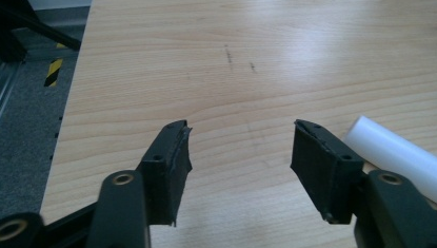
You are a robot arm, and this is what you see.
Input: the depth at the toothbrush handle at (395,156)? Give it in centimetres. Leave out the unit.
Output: 14.9
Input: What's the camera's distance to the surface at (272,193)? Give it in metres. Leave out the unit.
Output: 0.152
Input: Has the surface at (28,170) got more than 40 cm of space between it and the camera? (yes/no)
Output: Yes.
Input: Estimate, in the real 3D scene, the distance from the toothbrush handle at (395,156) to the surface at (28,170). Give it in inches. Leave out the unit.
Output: 43.3
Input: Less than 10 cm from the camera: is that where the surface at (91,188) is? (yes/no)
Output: No.
